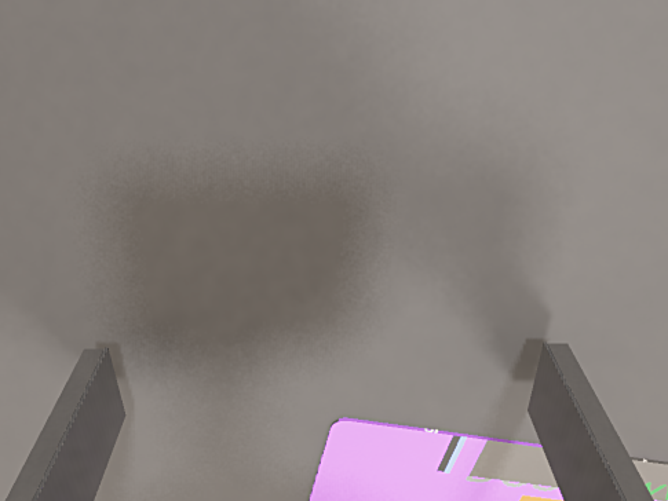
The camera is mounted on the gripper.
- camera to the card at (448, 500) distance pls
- 143 mm
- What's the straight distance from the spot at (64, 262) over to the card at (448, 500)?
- 104 mm
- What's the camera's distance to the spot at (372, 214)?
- 99 mm
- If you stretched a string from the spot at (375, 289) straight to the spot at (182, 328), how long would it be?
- 38 mm
